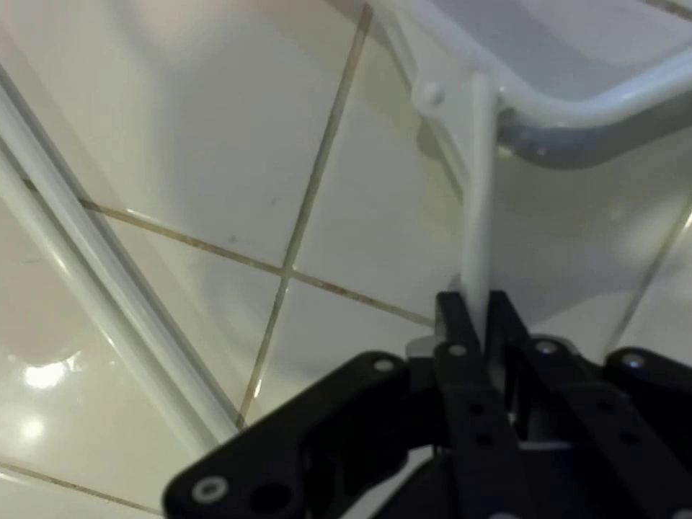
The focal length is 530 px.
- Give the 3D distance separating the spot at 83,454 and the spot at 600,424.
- 0.194 m or so.
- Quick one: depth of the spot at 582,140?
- Estimated at 0.156 m.
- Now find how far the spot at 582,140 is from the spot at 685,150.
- About 0.031 m, straight-line.
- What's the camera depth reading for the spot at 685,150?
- The depth is 0.154 m.
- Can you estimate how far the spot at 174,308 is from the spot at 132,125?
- About 0.062 m, straight-line.
